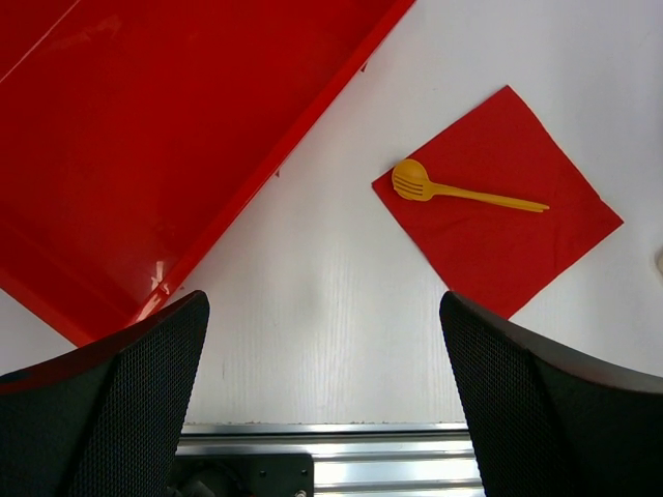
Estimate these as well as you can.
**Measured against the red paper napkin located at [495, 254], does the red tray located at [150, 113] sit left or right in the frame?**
left

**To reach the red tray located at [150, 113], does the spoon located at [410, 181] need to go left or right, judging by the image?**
left

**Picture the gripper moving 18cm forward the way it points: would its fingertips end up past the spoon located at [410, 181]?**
No

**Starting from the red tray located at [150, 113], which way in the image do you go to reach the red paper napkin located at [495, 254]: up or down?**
down

